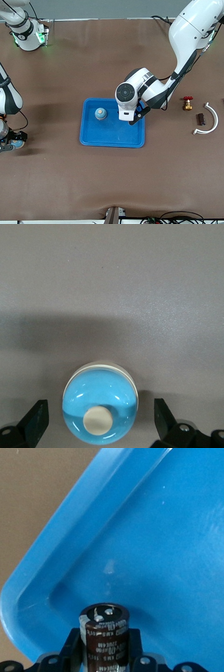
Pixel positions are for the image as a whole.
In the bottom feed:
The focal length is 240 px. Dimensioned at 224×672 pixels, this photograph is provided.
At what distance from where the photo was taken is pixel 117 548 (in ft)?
0.534

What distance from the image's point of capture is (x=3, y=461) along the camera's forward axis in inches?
6.87

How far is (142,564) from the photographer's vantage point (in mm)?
161

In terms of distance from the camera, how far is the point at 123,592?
0.557ft

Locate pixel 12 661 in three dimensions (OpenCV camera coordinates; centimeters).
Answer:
(-4.7, 4.8, 11.4)

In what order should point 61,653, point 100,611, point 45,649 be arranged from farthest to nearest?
point 45,649 > point 100,611 > point 61,653

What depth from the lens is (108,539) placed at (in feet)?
0.533

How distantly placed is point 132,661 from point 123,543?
7.4cm

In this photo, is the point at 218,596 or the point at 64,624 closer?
the point at 218,596

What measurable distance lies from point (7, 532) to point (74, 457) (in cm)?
7.8

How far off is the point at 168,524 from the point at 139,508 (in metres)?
0.021

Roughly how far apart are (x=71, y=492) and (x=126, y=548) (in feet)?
0.171

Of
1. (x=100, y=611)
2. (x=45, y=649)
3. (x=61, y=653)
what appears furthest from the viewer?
(x=45, y=649)

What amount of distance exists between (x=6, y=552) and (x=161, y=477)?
0.131 metres

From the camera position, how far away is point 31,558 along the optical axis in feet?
0.492

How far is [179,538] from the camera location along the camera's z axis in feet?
0.495

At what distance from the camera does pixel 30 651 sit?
0.169m

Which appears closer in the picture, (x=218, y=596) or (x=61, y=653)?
(x=61, y=653)

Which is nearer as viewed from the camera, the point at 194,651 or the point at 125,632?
the point at 125,632

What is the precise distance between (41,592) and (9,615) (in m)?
0.026

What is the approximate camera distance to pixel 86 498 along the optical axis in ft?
0.433

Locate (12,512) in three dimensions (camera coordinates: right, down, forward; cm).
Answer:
(-7.5, -3.6, 18.2)

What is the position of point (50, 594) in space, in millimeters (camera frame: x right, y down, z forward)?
(-45, 26, 179)
